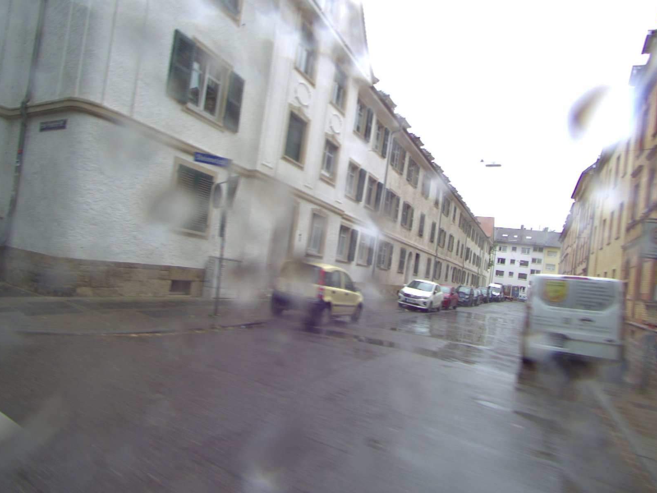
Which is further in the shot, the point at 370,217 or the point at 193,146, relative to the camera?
the point at 370,217

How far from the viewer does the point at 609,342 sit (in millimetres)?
7500

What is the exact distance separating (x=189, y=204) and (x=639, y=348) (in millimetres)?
15766

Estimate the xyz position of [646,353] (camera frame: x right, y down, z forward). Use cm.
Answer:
(1025, 331, 1265)

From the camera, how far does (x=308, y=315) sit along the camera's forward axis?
10.9 metres

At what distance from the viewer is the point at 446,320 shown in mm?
24064

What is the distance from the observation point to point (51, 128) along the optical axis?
28.5 ft

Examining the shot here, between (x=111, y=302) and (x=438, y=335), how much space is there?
764 cm

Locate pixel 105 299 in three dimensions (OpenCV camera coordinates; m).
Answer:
(-4.50, 1.04, 8.31)

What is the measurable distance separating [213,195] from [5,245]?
15.7 feet

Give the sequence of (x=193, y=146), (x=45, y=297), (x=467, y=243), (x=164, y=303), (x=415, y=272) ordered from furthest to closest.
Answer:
(x=467, y=243), (x=415, y=272), (x=193, y=146), (x=164, y=303), (x=45, y=297)

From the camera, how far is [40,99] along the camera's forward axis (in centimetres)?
896

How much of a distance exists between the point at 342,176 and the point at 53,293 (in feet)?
40.0

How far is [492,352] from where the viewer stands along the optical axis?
8.96 metres

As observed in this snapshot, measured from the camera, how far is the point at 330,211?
56.3 ft

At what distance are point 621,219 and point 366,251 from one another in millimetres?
13868

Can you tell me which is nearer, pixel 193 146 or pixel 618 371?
pixel 618 371

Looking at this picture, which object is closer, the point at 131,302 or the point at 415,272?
the point at 131,302

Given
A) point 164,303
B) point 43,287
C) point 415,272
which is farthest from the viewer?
point 415,272

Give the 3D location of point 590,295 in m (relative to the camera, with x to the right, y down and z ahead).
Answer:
(5.13, 0.92, 7.75)

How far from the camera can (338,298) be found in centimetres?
1068

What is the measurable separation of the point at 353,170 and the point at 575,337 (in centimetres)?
1401

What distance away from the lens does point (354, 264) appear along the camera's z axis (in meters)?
20.7
